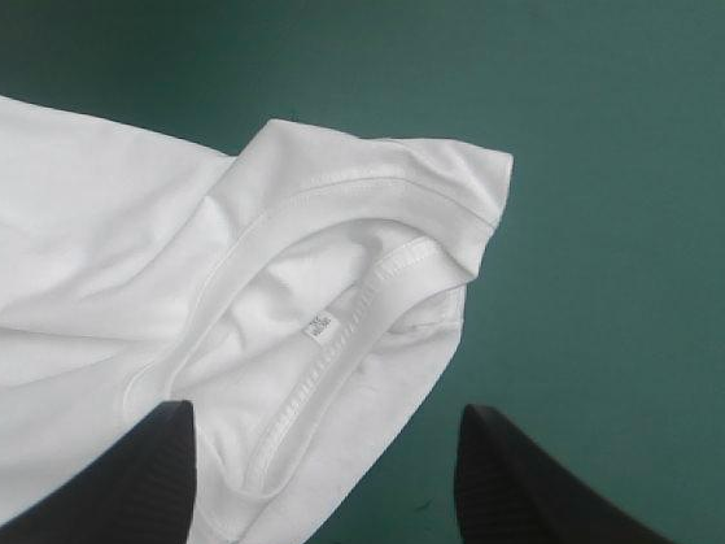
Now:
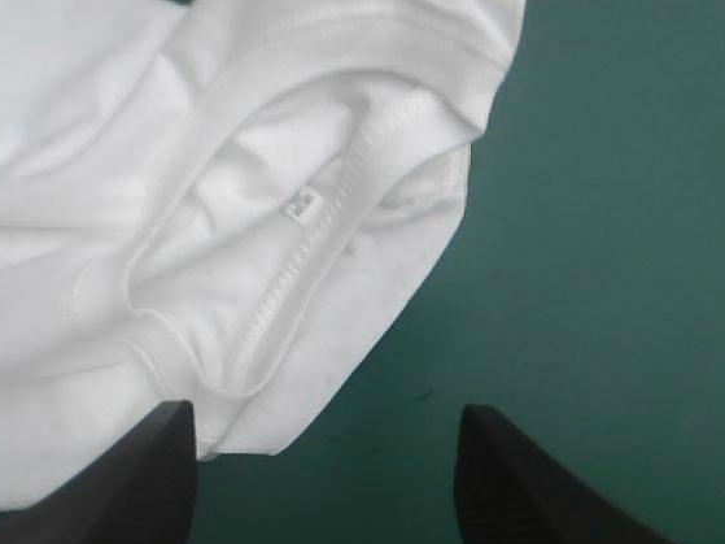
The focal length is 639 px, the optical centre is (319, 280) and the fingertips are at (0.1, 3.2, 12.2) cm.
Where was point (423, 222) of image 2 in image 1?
[424, 347]
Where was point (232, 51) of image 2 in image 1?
[269, 198]
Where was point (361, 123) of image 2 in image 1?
[373, 262]
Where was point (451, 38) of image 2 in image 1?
[450, 199]
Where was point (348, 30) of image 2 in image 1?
[366, 187]
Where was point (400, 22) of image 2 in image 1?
[408, 184]
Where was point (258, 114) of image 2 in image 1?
[287, 250]
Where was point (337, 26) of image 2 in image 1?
[357, 184]
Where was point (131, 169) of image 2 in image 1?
[177, 291]
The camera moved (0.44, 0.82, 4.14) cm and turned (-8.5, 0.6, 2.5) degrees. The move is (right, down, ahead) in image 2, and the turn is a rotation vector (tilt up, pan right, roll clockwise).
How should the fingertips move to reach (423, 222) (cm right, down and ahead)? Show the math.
In image 1: (424, 347)
Lens distortion: small
Without the rotation = (424, 347) rotated by (8.5, -0.6, -2.5) degrees = (417, 247)
Parallax in y = 247 - 222 = 25 px
Pixels from centre = 247 - 280 = -33 px
Depth = (focal length * move down - pixels from centre * move ahead) / parallax = (639 * 0.82 - (-33) * 4.14) / 25 = (523.98 - (-136.62)) / 25 = 660.6 / 25 = 26.4 cm
Right of the camera = (x - centre x) * depth / focal length = (423 - 319) * 26.4 / 639 = 4.3 cm
Down from the camera = (y - centre y) * depth / focal length = (222 - 280) * 26.4 / 639 = -2.4 cm
From the fingertips = (right, down, depth) - fingertips = (4.3, -2.4, 26.4) - (0.1, 3.2, 12.2) = (4.2, -5.6, 14.2) cm
If I closed now, would that point be between the fingertips? no
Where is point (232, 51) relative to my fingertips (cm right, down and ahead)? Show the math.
In image 1: (269, 198)
Lens distortion: small
Without the rotation = (269, 198) rotated by (8.5, -0.6, -2.5) degrees = (255, 101)
Parallax in y = 101 - 51 = 50 px
Pixels from centre = 101 - 280 = -179 px
Depth = (focal length * move down - pixels from centre * move ahead) / parallax = (639 * 0.82 - (-179) * 4.14) / 50 = (523.98 - (-741.06)) / 50 = 1265.04 / 50 = 25.3 cm
Right of the camera = (x - centre x) * depth / focal length = (232 - 319) * 25.3 / 639 = -3.4 cm
Down from the camera = (y - centre y) * depth / focal length = (51 - 280) * 25.3 / 639 = -9.1 cm
From the fingertips = (right, down, depth) - fingertips = (-3.4, -9.1, 25.3) - (0.1, 3.2, 12.2) = (-3.5, -12.3, 13.1) cm
If I closed now, would that point be between the fingertips? no
